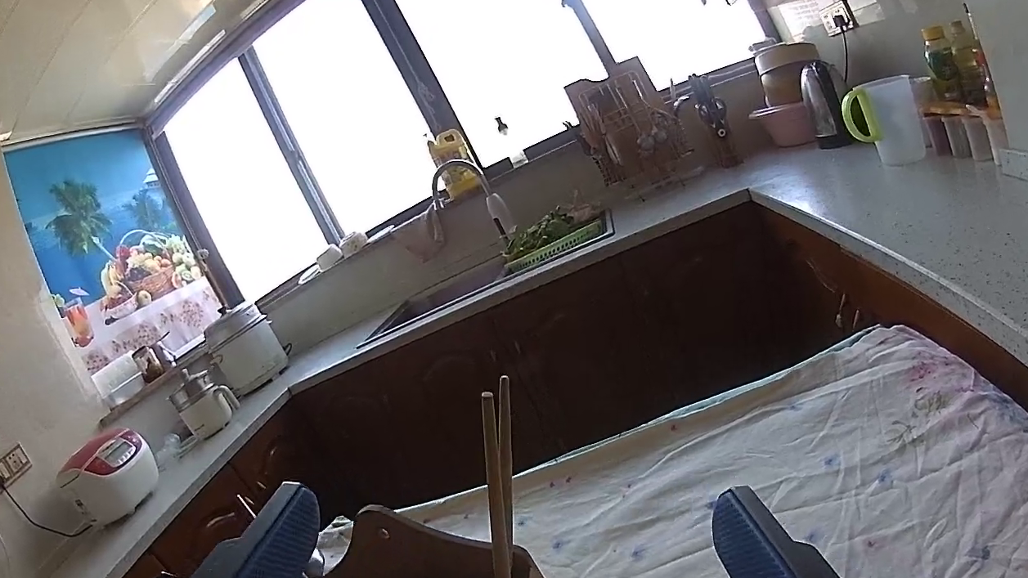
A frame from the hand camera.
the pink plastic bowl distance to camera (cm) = 117
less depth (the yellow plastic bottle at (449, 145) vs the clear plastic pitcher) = clear plastic pitcher
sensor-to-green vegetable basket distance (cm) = 133
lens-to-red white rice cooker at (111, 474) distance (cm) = 94
